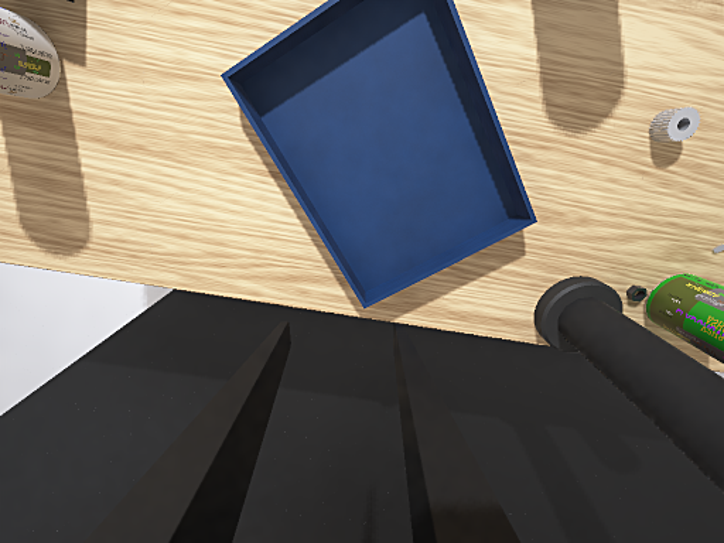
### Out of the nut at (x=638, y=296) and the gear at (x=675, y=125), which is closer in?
the gear

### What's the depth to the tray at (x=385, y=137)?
32.0 centimeters

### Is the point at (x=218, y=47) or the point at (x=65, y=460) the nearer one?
the point at (x=218, y=47)

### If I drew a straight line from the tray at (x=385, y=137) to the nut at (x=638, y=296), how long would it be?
33.7 centimeters

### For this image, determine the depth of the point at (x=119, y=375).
67.6 centimeters

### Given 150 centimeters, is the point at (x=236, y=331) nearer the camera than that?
yes

